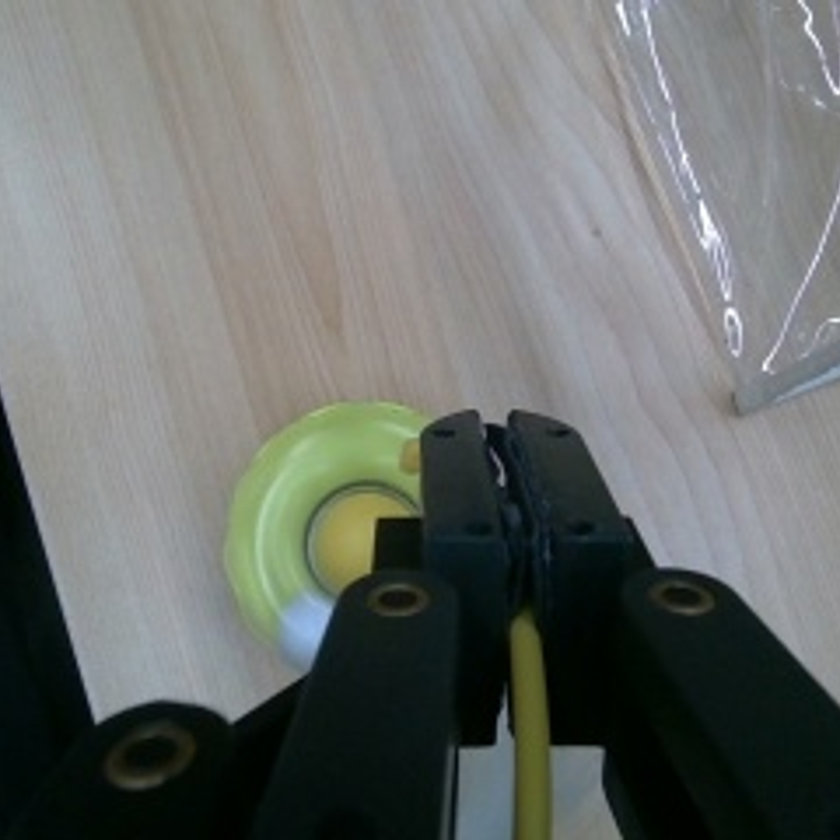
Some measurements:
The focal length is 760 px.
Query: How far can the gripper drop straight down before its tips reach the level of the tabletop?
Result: 174 mm.
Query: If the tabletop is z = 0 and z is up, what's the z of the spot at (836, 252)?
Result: 0 mm.
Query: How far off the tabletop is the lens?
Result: 284 mm.
